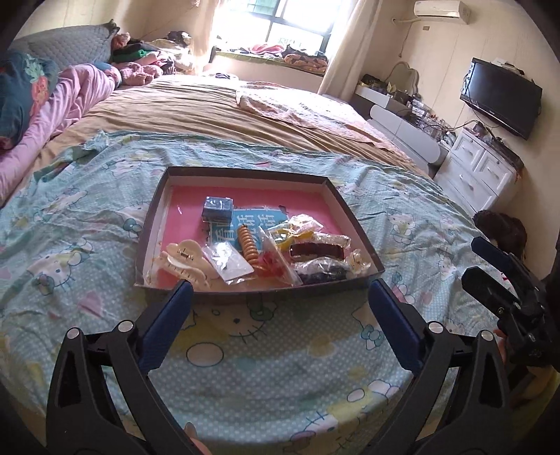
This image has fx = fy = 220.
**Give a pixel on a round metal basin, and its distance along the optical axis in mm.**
I can't tell, because I don't see any round metal basin.

**Which of these two is further from the camera: the spot at column 369, row 116, the shallow dark box near column 244, row 174?**
The spot at column 369, row 116 is the more distant one.

